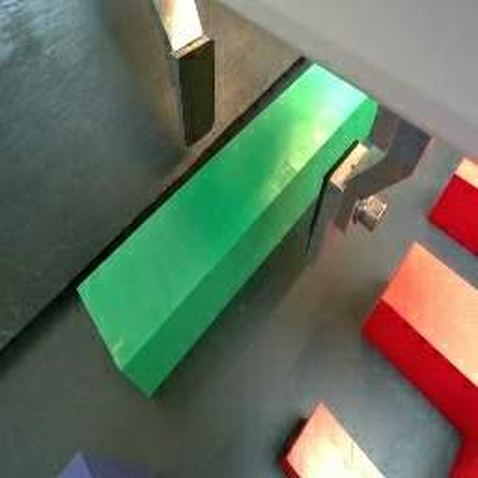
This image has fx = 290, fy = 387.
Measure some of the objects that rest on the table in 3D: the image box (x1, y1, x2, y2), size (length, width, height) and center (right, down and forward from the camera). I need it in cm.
green rectangular block: [78, 65, 377, 394]; [17.9, 4.0, 3.7]; [0.8, -1.6, 16.4] cm

